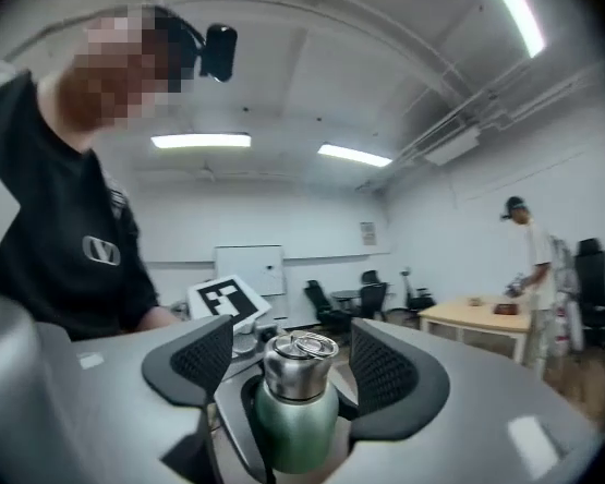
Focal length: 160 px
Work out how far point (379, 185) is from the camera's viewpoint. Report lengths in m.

3.97

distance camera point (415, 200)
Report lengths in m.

3.26

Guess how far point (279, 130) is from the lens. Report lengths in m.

2.33

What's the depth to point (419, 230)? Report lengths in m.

3.25

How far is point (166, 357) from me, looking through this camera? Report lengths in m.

0.08

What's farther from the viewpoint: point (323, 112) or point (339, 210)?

point (339, 210)

